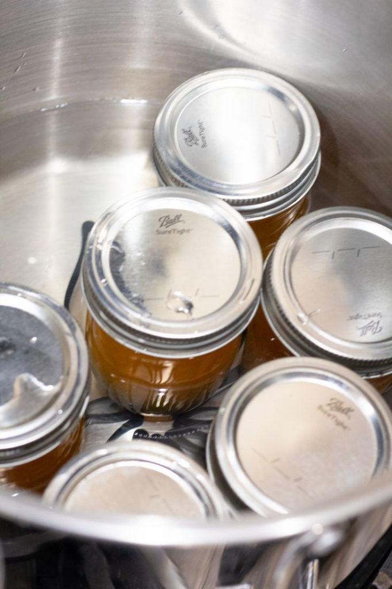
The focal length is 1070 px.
To grasp the jar filled with orange jelly near (168, 297), what opening width is needed? Give it in m.
Something like 0.074 metres.
Do you know how wide the jar rim near (137, 313) is? Give it in m.
Something like 0.075 metres.
Find the distance between the jar filled with orange jelly near (168, 297) and the camera. Give it in m.
About 0.448 metres.
Give me the range from the camera to the jar rim near (137, 313). Give it in m.
I'd say 0.441 metres.
What is the depth value of the flat metal lid near (135, 482)? Give it in m.
It's about 0.406 metres away.
